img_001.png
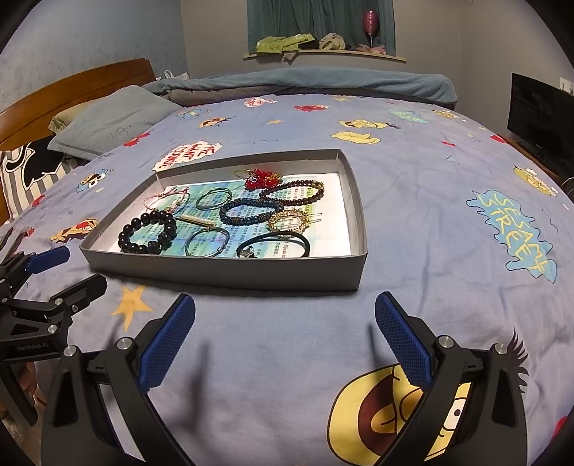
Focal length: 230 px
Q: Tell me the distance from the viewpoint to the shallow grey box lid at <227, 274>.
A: Maybe 0.149 metres.
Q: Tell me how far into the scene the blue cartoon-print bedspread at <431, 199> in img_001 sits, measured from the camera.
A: It's about 0.224 metres away.
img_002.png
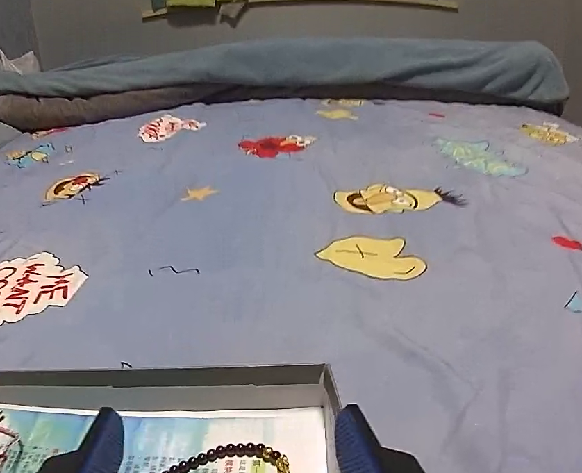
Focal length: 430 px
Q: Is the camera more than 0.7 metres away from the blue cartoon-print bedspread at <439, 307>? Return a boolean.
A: False
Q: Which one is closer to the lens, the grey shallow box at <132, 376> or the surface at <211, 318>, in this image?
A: That's the grey shallow box at <132, 376>.
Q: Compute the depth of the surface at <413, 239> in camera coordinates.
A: Close to 0.413 metres.
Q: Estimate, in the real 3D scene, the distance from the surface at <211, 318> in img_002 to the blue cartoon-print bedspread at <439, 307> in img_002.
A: About 0.179 metres.
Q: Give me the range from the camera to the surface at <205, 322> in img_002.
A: 0.319 metres.
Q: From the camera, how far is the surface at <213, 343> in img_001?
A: It's about 0.132 metres away.
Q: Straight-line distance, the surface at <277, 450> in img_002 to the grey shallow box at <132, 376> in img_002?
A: About 0.097 metres, straight-line.
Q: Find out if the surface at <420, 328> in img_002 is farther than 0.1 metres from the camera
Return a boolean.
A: True
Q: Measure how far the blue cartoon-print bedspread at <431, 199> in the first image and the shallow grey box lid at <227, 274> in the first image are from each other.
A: About 0.236 metres.
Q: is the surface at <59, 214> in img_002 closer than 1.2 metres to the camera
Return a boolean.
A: True
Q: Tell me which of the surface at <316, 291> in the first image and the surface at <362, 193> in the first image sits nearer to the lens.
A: The surface at <316, 291> in the first image is in front.
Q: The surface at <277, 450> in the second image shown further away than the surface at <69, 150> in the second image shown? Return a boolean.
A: False
